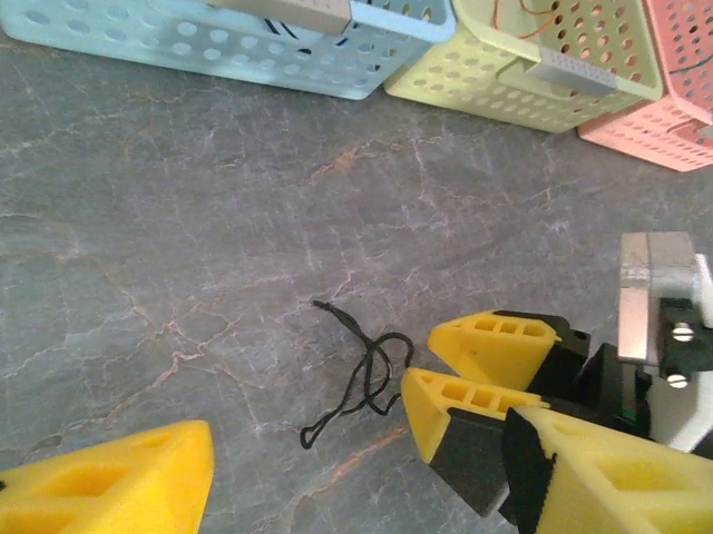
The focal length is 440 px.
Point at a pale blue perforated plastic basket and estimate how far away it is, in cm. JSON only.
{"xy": [167, 50], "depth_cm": 21.4}
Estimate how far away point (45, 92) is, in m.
0.203
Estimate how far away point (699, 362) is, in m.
0.141
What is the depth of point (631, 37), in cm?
34.1
